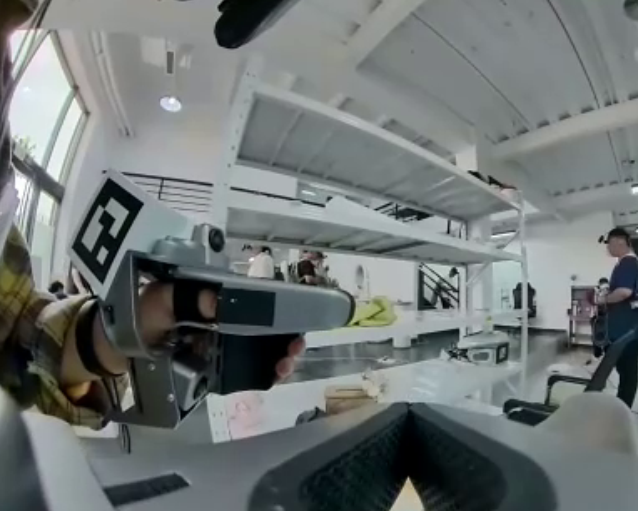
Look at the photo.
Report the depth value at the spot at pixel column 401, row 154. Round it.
approx. 47 inches

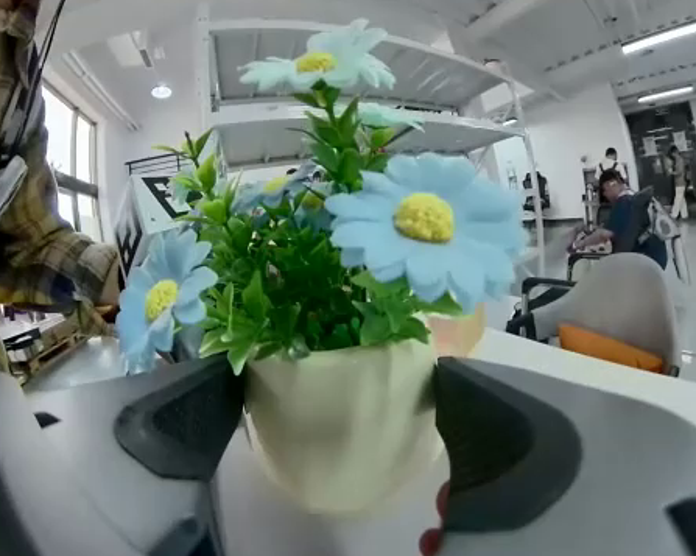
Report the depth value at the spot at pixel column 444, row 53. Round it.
approx. 43 inches

